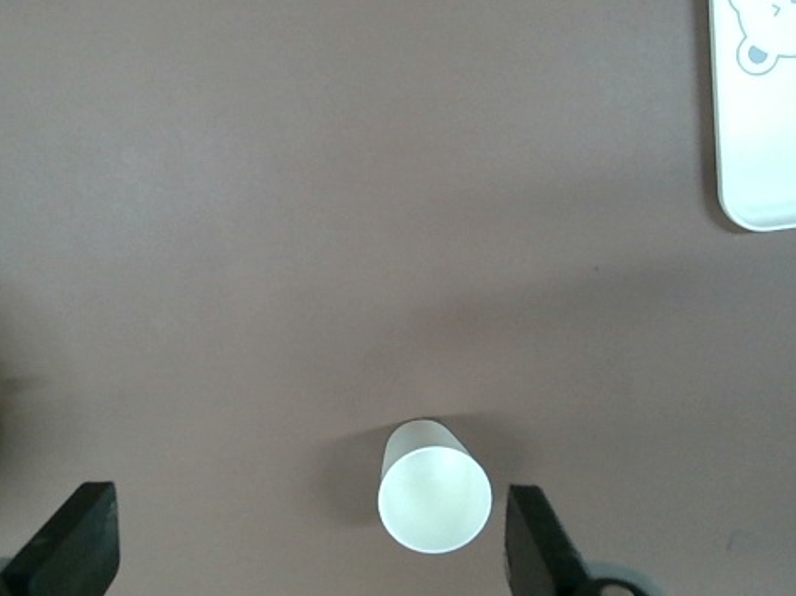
The fingertips would draw level with the cup after a forward move of 26.5 cm.
I need to move sideways to line up with the cup, and the move is 6.3 cm right.
